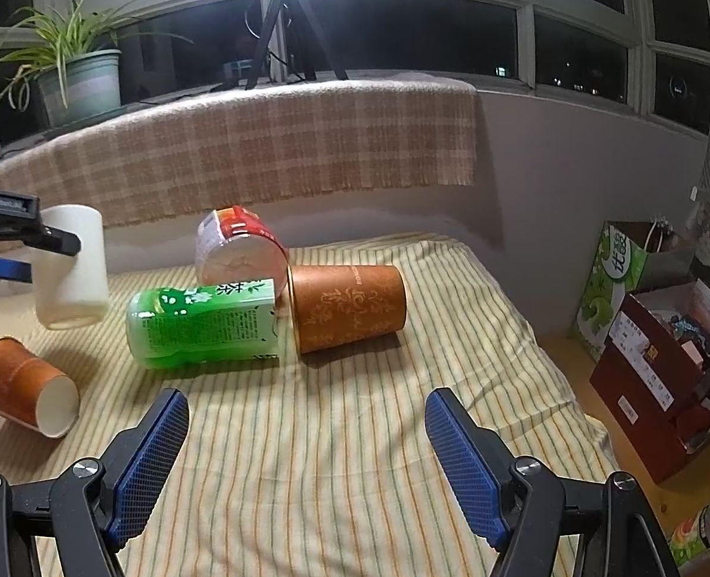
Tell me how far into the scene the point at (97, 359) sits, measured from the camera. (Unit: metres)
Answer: About 0.268 metres
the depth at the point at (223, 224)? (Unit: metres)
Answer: About 0.306 metres
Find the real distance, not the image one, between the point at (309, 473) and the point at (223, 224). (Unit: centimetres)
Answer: About 21.9 centimetres
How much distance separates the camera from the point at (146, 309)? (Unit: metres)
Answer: About 0.233 metres
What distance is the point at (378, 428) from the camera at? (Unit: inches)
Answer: About 8.7 inches
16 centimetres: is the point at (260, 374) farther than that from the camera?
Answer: Yes
